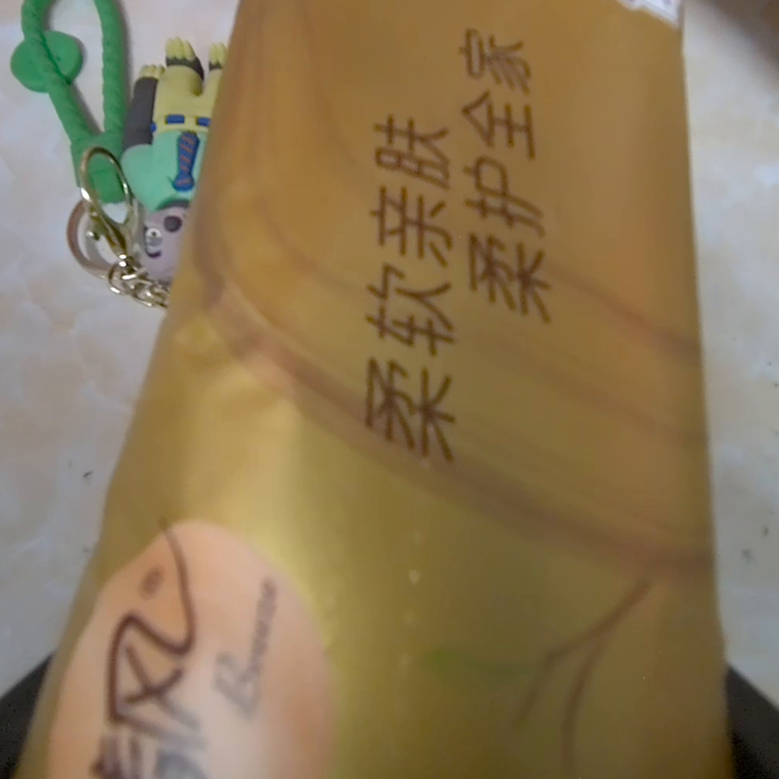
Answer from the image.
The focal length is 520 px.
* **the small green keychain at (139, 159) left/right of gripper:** left
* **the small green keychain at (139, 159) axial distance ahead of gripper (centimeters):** 8.6
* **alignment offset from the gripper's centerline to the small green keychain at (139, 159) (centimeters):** left by 6.5; up by 6.3
